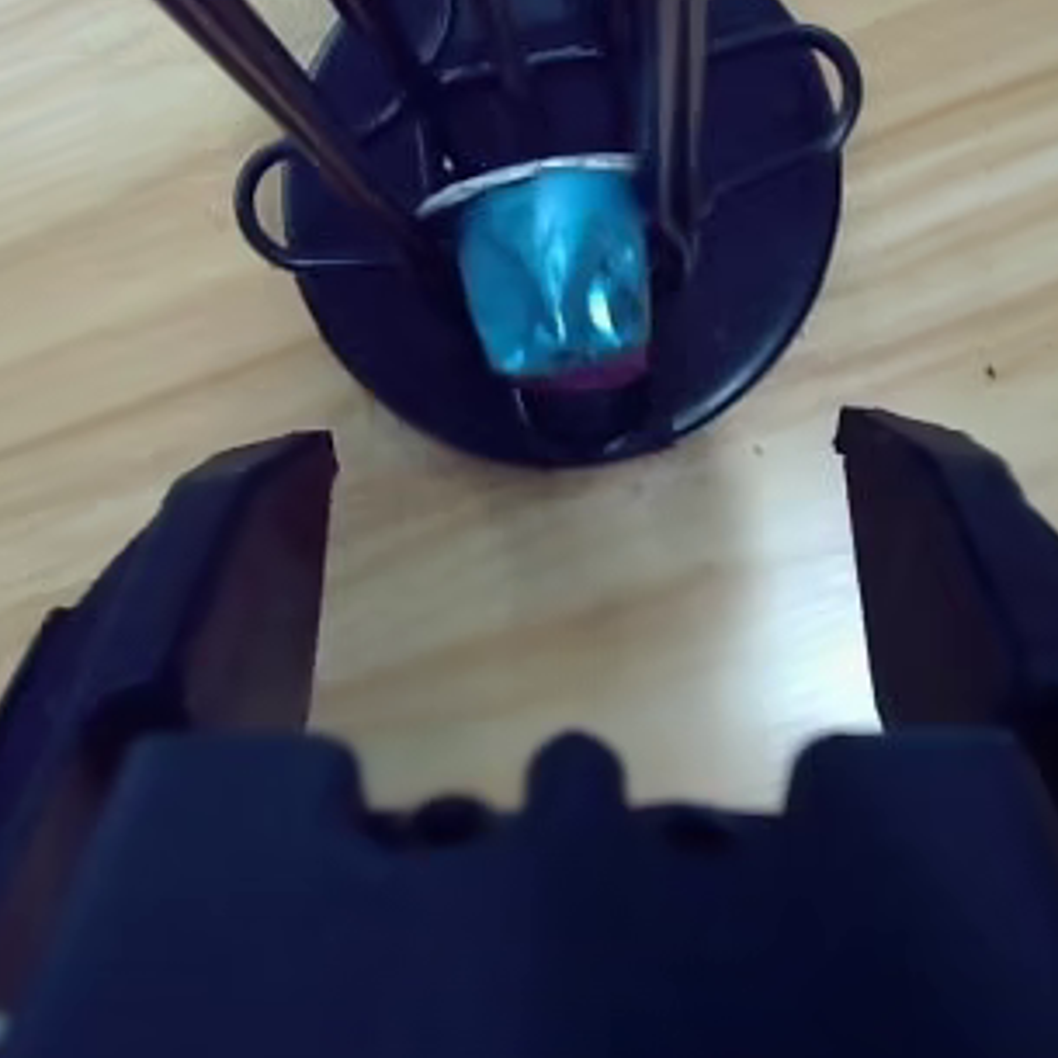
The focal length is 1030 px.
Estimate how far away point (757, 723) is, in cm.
20.7
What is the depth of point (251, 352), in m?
0.22
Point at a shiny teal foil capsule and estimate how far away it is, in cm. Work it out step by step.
Location: (553, 234)
Endpoints: (469, 301), (647, 256)
Size in pixels = sqrt((647 - 469)**2 + (301 - 256)**2) = 184 px
True size ~ 2.6 cm
Distance = focal length * true size / size in pixels = 1030 * 2.6 / 184 = 14.6 cm
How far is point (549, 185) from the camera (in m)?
0.14
